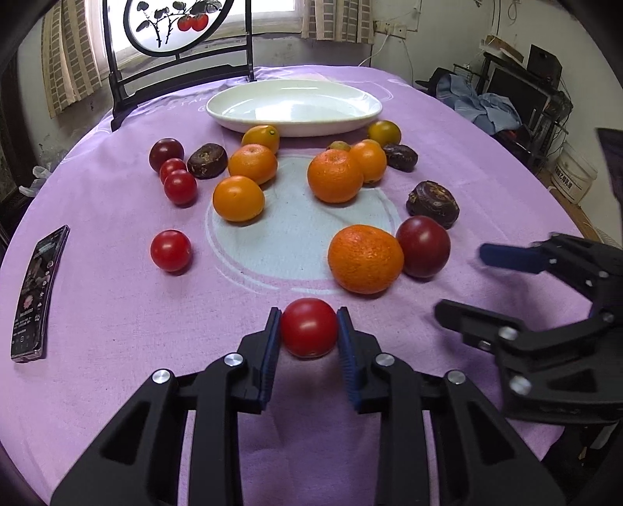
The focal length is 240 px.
<question>Who is nearer to the camera, the small red tomato at pixel column 308, row 328 or the empty white oval dish at pixel column 294, row 106?</question>
<answer>the small red tomato</answer>
<question>Is point column 475, row 406 farther from the camera than point column 451, row 296?</question>
<answer>no</answer>
<question>For point column 104, row 274 and point column 303, row 159, which is farther from the camera?</question>
<answer>point column 303, row 159</answer>
<question>State how much farther from the camera point column 182, row 101 is than point column 479, row 178. Report lengths in inches.</question>
<answer>5.5 inches</answer>
